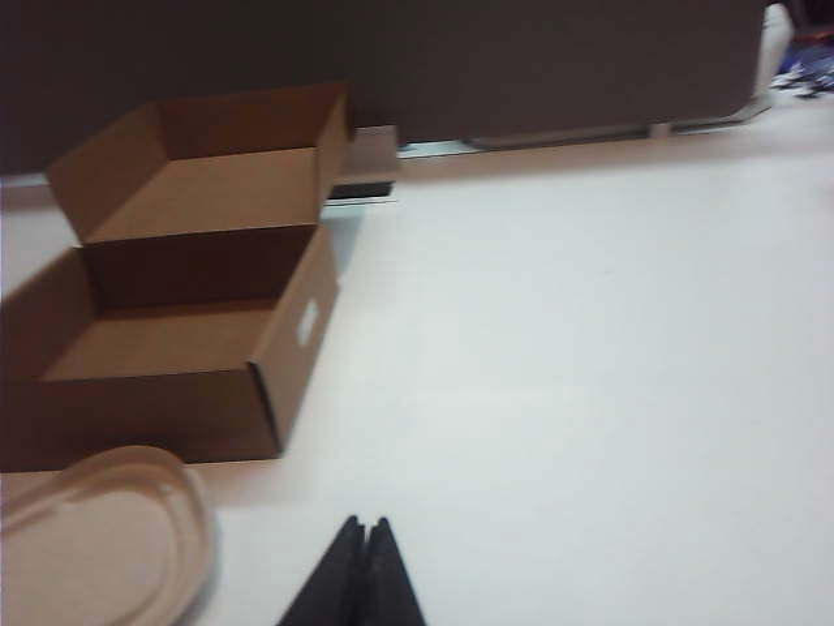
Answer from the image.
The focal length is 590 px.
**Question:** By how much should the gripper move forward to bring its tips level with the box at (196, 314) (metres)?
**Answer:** 0.337 m

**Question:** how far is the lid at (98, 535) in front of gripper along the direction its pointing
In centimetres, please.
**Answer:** 12.4 cm

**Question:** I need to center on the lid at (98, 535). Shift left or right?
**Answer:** left

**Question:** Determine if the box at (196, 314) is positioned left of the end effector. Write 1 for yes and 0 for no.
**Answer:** 1

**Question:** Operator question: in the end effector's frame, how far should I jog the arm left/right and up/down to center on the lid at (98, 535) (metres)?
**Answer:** 0.152 m left and 0.163 m down

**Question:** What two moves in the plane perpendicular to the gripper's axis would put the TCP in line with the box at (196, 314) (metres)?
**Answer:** 0.181 m left and 0.169 m down

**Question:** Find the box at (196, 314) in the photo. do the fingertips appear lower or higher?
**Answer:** lower

